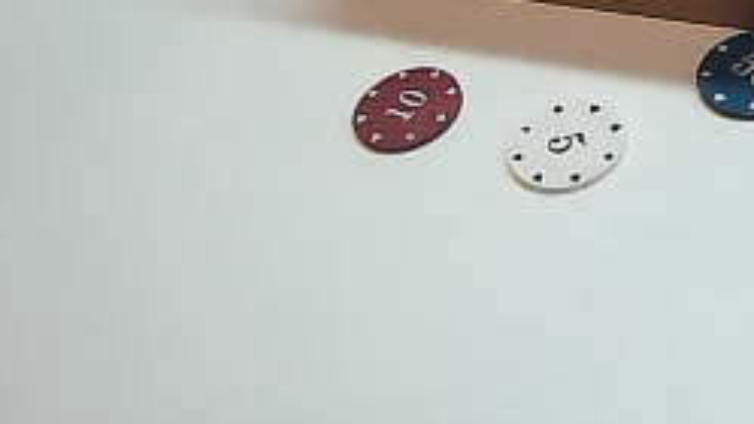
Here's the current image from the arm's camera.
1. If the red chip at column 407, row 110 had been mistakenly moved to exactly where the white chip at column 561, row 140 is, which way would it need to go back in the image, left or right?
Left
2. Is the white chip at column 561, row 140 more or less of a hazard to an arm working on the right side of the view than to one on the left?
More
